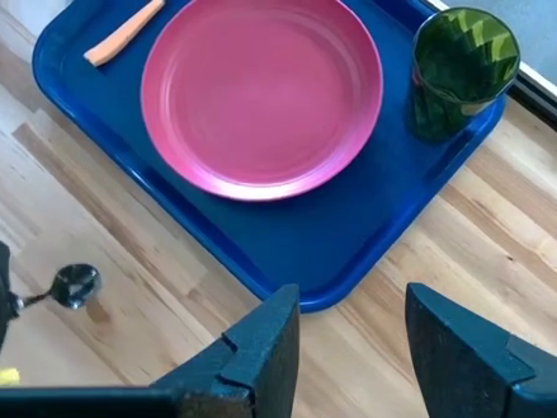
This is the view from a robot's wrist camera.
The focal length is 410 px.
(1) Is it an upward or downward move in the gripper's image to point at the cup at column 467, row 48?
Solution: up
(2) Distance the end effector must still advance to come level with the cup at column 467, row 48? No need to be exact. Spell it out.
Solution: twelve inches
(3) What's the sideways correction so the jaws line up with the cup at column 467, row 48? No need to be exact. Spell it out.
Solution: right: five inches
